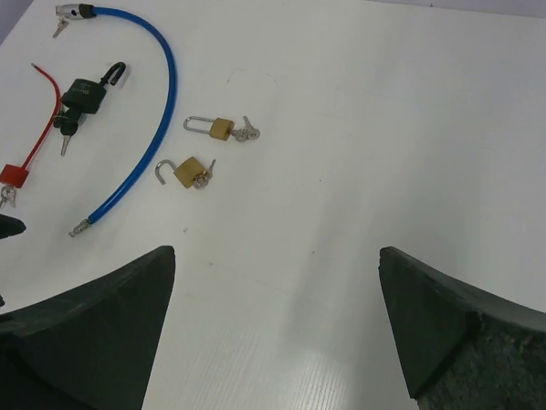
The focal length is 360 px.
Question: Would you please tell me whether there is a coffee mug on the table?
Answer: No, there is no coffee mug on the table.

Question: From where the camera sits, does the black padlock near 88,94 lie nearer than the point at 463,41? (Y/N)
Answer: N.

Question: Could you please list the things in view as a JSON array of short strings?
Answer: ["blue cable lock with key", "black padlock with key", "red lock with a thin red cable and keys", "brass padlock with long shackle and keys", "brass padlock with open shackle and keys", "white tabletop", "dark gripper fingers"]

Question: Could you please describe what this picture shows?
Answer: Several locks with their keys, including padlocks and cable locks, lie toward the upper left of a white table, with dark gripper fingers in the foreground.

